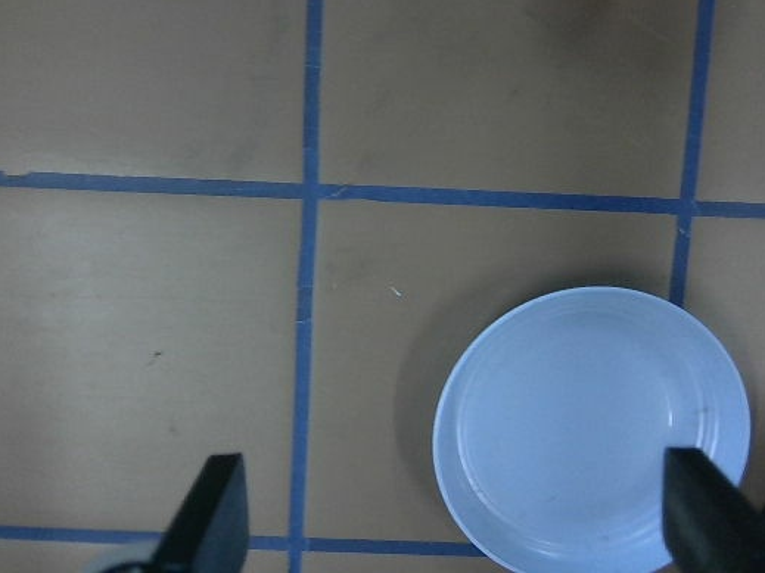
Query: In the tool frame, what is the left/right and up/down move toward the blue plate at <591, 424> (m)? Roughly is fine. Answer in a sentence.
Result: The sideways and vertical offset from the gripper's axis to the blue plate at <591, 424> is 0.11 m right and 0.11 m down.
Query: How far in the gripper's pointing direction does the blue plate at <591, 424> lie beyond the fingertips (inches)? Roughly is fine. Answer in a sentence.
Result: To be level with the blue plate at <591, 424>, the gripper must still advance 11 in.
